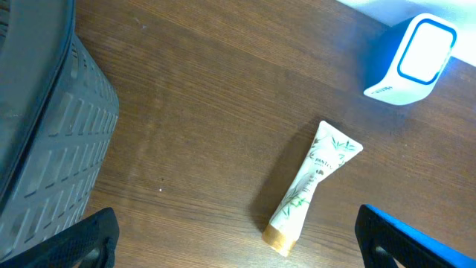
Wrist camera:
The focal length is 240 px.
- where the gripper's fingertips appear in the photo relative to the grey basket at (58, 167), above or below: below
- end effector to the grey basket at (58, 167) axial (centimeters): 6.8
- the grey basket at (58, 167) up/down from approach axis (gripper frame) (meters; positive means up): -0.022
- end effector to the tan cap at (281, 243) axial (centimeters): 17.6
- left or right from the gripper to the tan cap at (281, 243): right
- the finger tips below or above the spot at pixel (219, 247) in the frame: above
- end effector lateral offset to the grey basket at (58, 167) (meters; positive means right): -0.125
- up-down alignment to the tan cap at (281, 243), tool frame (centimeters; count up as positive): -22.4
